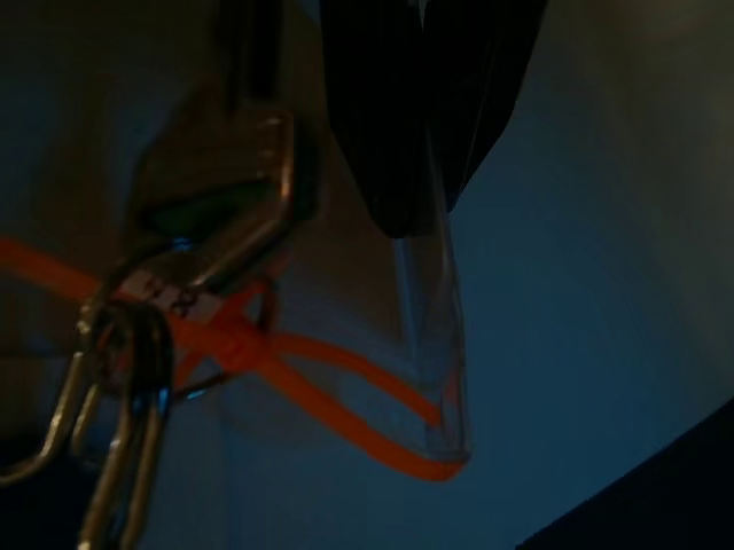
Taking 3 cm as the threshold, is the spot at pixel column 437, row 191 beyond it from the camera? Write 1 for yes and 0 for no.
1
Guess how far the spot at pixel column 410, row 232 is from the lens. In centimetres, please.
Approx. 8.8 cm
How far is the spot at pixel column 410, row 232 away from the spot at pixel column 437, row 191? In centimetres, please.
Approx. 1.1 cm
